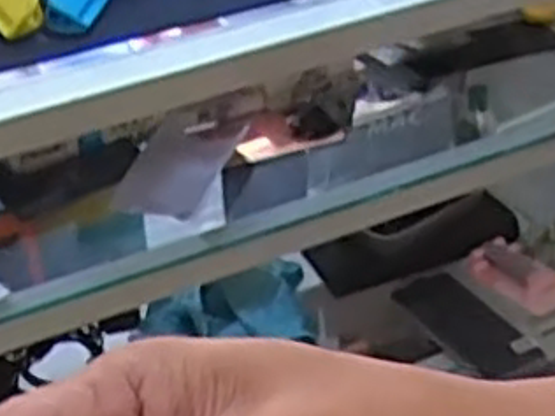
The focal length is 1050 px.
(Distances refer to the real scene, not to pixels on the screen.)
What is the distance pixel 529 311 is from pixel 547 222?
0.173 m

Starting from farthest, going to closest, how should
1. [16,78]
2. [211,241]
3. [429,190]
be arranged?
[429,190], [211,241], [16,78]

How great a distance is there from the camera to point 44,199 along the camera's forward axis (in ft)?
2.702

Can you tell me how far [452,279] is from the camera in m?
1.091

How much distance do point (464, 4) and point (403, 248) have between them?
44.5 centimetres

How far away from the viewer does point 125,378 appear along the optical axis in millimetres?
214

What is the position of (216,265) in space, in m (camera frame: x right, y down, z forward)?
(-0.045, 0.043, 0.777)

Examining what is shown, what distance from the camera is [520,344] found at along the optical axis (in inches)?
40.38

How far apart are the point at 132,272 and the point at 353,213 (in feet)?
0.588

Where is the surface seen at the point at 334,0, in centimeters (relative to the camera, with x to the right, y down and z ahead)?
(3.4, -12.5, 63.4)

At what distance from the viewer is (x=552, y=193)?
1157mm

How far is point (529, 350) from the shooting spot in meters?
1.024

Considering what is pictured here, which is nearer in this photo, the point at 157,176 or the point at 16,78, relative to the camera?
the point at 16,78

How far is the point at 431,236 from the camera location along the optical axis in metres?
1.107

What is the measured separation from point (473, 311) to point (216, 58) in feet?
1.767

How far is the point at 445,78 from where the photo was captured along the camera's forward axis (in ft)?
3.301

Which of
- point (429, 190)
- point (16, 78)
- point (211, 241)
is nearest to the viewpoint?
point (16, 78)

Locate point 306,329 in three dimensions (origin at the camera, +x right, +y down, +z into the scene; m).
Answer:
(0.027, 0.116, 1.022)

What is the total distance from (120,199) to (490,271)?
0.450 meters

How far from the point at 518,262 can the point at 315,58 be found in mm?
539

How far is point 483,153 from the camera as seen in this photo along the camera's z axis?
86.8cm

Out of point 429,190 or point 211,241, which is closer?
point 211,241
